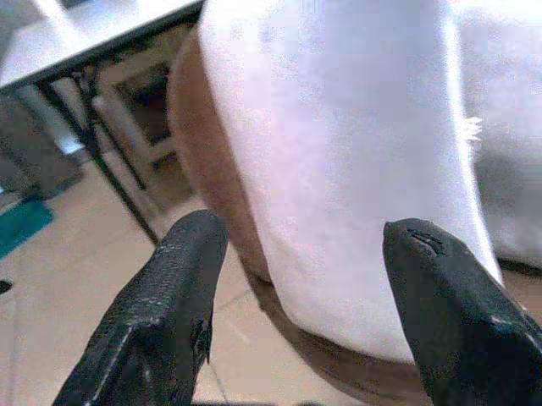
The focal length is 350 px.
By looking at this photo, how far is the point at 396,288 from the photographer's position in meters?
0.094

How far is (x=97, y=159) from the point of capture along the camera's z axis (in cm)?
80.0

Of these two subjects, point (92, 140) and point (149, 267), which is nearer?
point (149, 267)

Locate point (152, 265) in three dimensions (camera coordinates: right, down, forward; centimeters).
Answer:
(-2.5, 1.2, 6.9)

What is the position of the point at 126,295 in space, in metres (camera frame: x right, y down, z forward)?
(-0.027, 0.017, 0.062)

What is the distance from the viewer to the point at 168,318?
60 mm

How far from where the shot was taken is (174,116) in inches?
21.16

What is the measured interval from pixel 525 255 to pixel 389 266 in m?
0.424

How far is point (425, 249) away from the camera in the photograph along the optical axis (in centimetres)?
7.8

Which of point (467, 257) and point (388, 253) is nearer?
point (467, 257)

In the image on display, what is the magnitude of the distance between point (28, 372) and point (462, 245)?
1.273 m

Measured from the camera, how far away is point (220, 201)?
1.610 feet

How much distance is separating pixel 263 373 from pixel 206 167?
0.593m

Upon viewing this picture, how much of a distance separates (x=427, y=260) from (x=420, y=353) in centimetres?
2.4

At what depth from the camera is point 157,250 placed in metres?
0.073

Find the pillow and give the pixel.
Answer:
(340, 152)

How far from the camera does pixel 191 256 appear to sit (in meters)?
0.073

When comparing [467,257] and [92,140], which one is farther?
[92,140]
